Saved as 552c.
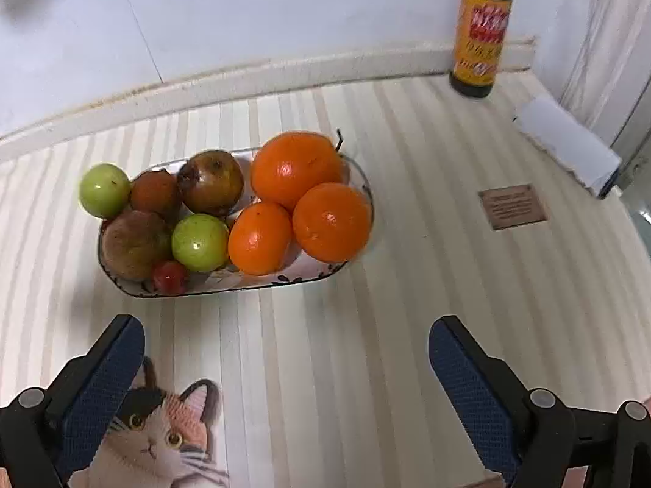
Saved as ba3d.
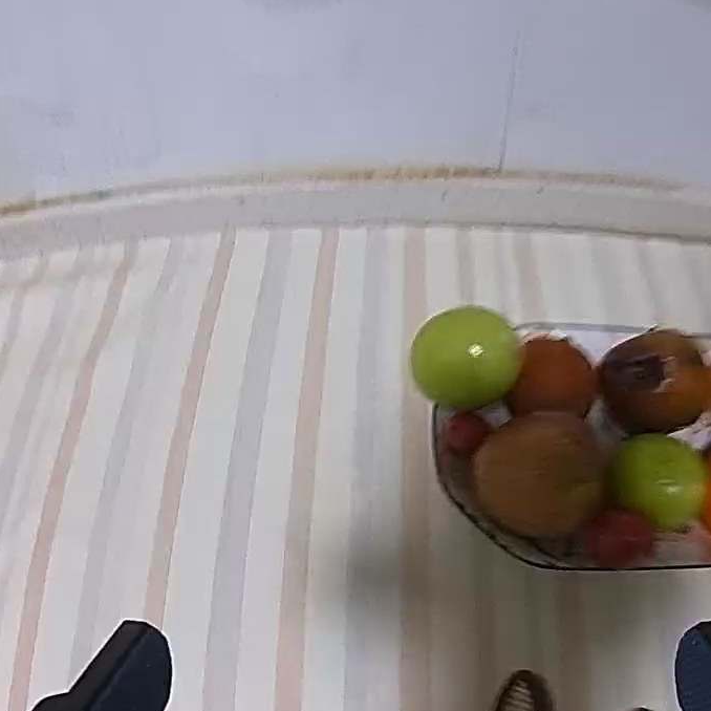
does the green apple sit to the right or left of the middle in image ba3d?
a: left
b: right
b: right
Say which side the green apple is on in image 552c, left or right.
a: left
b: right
a: left
